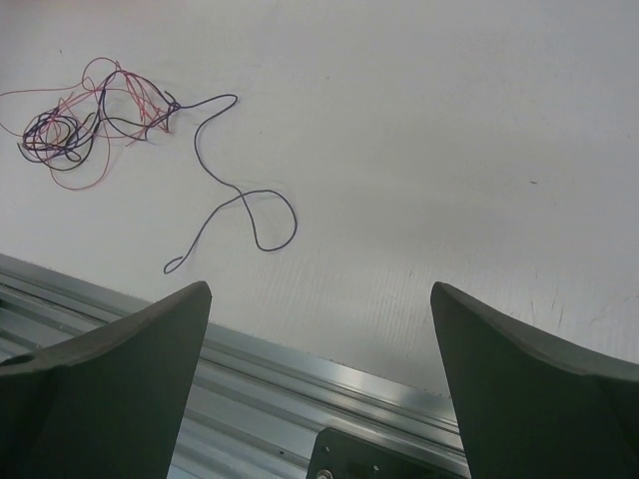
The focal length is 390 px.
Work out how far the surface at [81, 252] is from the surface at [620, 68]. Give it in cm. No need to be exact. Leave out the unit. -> 55
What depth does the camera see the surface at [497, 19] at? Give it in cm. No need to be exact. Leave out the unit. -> 35
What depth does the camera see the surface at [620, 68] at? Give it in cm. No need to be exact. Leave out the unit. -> 32
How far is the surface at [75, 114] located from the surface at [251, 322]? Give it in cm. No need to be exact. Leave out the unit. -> 35
